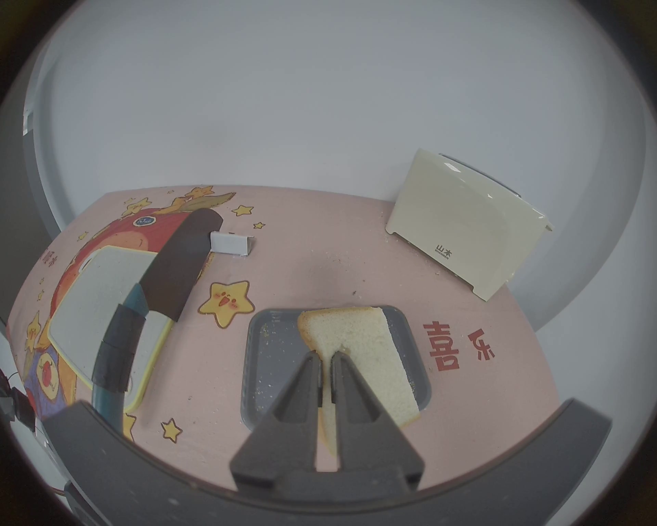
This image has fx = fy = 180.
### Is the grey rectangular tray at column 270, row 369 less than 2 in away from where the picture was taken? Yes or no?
no

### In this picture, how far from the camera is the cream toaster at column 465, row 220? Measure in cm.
21.2 cm

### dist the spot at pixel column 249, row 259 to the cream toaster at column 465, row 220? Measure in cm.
30.7 cm

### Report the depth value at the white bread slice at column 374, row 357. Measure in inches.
3.4 in

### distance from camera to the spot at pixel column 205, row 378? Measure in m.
0.118 m

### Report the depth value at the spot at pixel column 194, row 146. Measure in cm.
31.8 cm

